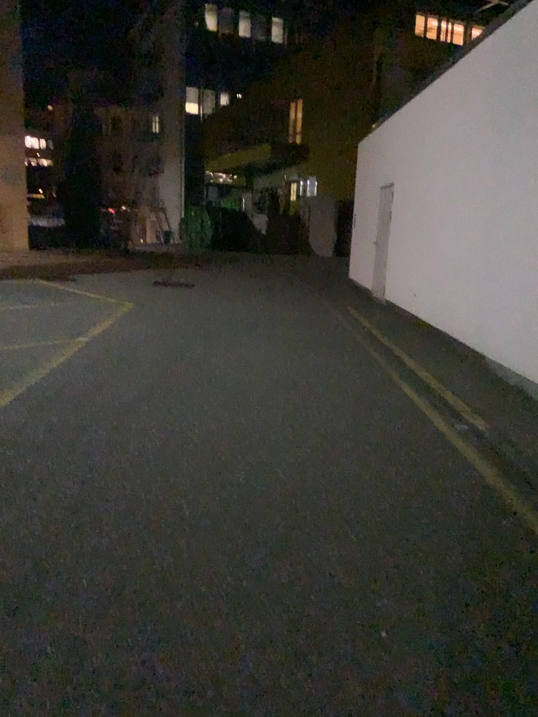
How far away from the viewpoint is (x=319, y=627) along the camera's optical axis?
7.05 feet

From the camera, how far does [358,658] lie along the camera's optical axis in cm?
202

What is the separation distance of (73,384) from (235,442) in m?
1.76

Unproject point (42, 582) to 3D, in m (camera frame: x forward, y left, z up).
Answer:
(2.31, 0.88, -0.90)

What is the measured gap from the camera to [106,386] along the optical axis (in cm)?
491

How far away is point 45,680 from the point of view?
5.95 ft

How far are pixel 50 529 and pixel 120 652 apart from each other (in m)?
0.91

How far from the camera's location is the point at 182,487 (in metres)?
3.19

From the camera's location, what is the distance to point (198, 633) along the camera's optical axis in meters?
2.09

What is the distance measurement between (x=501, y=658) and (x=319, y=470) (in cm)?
161

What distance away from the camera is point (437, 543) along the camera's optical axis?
110 inches

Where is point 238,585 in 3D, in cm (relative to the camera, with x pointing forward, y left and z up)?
(237, 12, -94)

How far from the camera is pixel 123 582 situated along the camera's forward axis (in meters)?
2.34

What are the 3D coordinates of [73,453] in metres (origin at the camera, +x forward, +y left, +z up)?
(3.56, 1.17, -0.62)

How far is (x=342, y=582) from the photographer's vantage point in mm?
2430

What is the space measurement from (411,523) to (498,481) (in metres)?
0.91

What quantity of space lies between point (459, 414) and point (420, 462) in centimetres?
108

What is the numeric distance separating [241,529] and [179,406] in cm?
192
